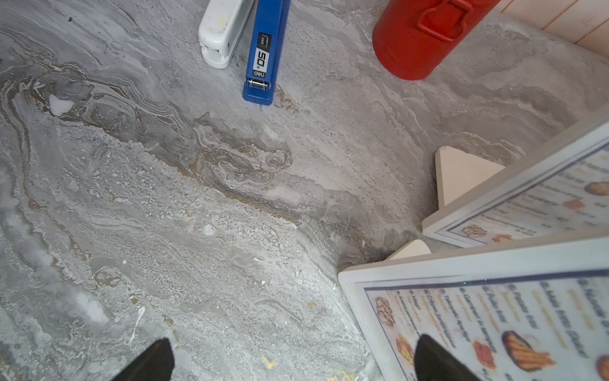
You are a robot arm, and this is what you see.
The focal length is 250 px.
**Point 154,325 and point 374,14: which of them is farther from the lens?**
point 374,14

**Please determine how far apart the marble tabletop at 137,209 and point 407,92 are.**
about 323 mm

**Going by depth from the camera, is point 359,231 the nearer one relative to the marble tabletop at 137,209? Reply YES or NO.**
NO

